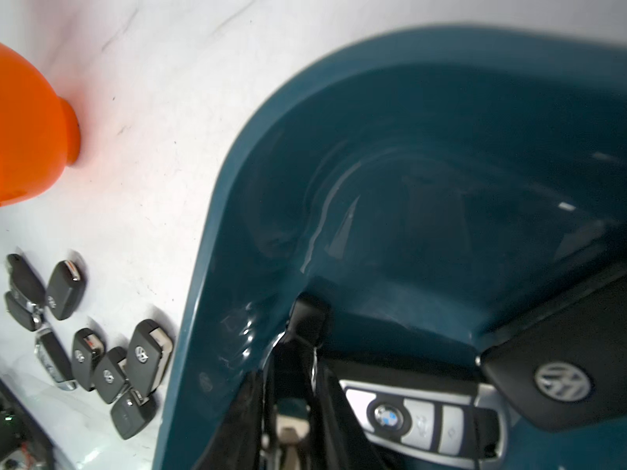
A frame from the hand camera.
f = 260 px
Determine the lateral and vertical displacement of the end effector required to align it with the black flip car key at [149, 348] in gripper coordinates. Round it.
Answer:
11cm to the left, 7cm down
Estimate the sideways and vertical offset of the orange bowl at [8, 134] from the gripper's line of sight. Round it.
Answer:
17cm to the left, 7cm up
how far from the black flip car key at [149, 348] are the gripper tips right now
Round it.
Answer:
15cm
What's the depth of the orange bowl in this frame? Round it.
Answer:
16cm
